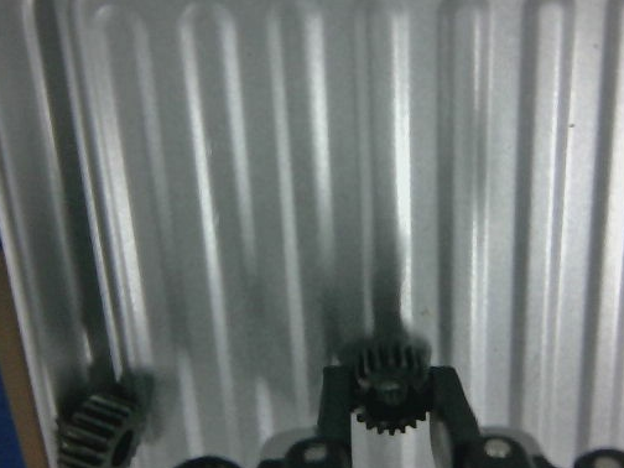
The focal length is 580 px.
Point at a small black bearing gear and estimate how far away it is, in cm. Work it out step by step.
Pixel: (100, 435)
Endpoints: (59, 422), (134, 450)
Size in pixels = √((134 − 59)² + (450 − 422)²) = 80 px
Real size ≈ 2.0 cm
Depth = focal length × real size ÷ size in pixels = 580 × 2.0 ÷ 80 = 14.5 cm
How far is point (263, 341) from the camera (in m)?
0.157
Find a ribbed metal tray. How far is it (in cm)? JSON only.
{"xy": [282, 129], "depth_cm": 14.3}
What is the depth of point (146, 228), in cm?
14.7
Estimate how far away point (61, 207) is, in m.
0.142
